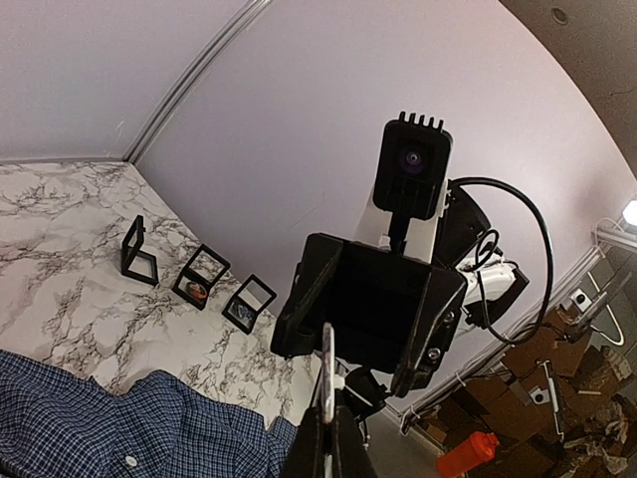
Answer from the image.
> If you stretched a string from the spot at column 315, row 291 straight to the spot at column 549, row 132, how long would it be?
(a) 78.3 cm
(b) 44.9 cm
a
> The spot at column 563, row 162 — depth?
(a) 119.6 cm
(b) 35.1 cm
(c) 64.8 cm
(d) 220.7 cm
c
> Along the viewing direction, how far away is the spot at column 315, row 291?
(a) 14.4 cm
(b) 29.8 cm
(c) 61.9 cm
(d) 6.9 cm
a
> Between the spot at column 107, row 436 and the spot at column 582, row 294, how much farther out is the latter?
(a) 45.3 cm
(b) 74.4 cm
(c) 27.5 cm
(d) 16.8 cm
a
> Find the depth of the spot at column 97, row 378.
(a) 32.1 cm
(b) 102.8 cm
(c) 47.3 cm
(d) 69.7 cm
a
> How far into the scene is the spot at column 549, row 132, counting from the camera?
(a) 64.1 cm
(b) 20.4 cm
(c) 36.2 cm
a
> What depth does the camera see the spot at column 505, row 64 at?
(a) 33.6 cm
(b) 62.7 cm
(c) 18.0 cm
b
